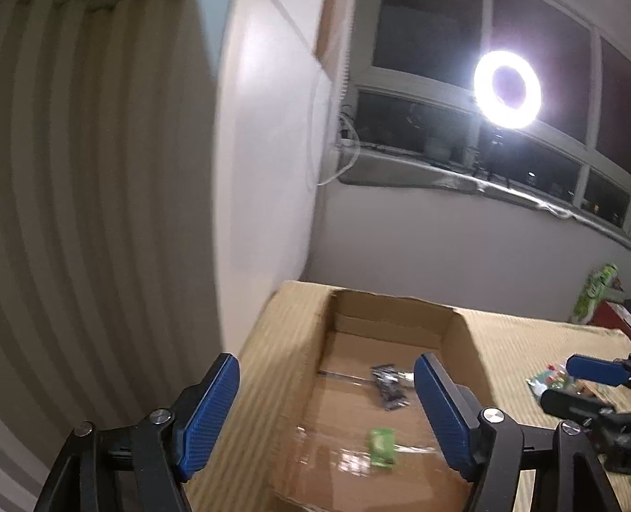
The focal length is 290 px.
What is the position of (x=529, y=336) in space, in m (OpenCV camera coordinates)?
(0.358, 0.127, 0.377)

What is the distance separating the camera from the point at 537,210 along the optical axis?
72.1 centimetres

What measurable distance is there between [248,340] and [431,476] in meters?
0.249

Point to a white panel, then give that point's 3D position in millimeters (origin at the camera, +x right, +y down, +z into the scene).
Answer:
(265, 155), at (-54, -110, 303)

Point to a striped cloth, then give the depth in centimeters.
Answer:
(546, 339), 36.9 centimeters

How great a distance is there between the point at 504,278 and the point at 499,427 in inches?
37.91

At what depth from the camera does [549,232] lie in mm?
737

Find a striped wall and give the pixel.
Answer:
(72, 203)

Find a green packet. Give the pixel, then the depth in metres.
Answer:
(381,446), 0.202 metres

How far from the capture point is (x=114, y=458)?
5.3 centimetres

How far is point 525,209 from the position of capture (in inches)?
28.72

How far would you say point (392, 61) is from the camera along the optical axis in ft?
4.035

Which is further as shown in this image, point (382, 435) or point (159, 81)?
point (382, 435)

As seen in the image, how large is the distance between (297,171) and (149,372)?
1.276ft

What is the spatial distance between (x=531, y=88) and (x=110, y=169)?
1.090 meters

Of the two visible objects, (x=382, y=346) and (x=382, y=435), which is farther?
(x=382, y=346)

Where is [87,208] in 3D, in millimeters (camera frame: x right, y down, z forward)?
(-197, -46, 194)

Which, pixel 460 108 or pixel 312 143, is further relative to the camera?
pixel 460 108

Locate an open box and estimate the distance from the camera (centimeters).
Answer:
(463,339), 28.6 centimeters

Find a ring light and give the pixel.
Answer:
(507, 90)

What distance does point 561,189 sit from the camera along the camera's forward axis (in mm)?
1305

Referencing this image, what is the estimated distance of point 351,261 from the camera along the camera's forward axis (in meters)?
0.884

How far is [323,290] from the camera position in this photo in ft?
1.509
